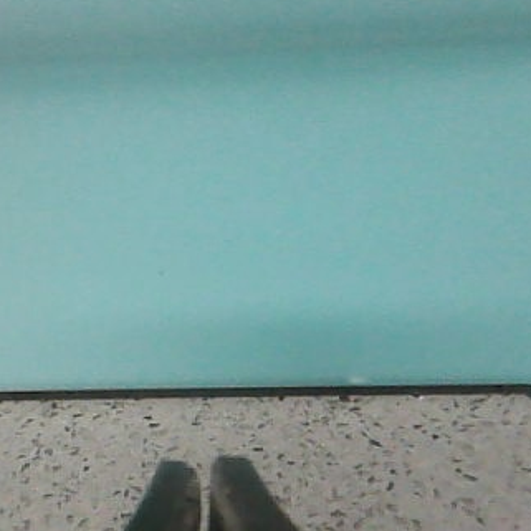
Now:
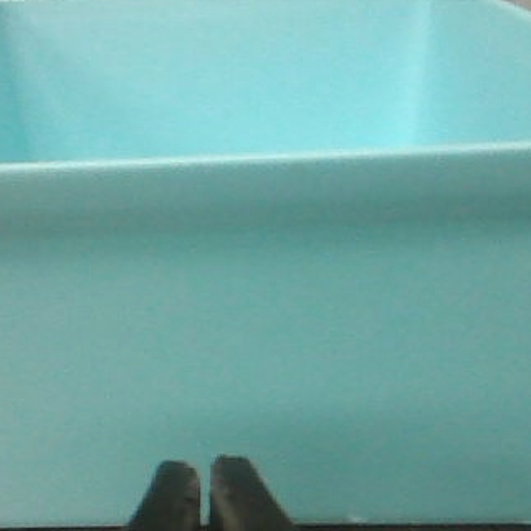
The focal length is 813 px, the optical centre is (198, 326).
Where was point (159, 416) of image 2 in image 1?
[151, 270]
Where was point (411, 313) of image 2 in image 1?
[425, 151]
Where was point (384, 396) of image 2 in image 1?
[392, 246]
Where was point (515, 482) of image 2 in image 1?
[526, 339]
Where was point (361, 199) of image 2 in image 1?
[376, 14]
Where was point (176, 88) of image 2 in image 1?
out of view
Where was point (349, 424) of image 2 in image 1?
[354, 278]
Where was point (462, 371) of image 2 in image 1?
[477, 217]
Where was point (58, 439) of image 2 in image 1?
[44, 296]
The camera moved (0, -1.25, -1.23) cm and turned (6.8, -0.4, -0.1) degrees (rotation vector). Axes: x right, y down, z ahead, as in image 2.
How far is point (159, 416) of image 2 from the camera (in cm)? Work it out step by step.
In image 1: (151, 270)
Lens distortion: small
Without the rotation = (151, 270) rotated by (-6.8, 0.4, 0.1) degrees = (157, 367)
Shift in y = 367 − 416 = -49 px
Pixels from centre = 367 − 326 = 41 px
Depth = (focal length × move down − pixels from centre × move ahead) / shift = (813 × (-1.25) − 41 × (-1.23)) / (-49) = (-1016.25 − (-50.43)) / (-49) = -965.82 / (-49) = 19.7 cm
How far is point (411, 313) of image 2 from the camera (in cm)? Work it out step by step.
In image 1: (425, 151)
Lens distortion: small
Without the rotation = (425, 151) rotated by (-6.8, 0.4, 0.1) degrees = (427, 250)
Shift in y = 250 − 313 = -63 px
Pixels from centre = 250 − 326 = -76 px
Depth = (focal length × move down − pixels from centre × move ahead) / shift = (813 × (-1.25) − (-76) × (-1.23)) / (-63) = (-1016.25 − 93.48) / (-63) = -1109.73 / (-63) = 17.6 cm
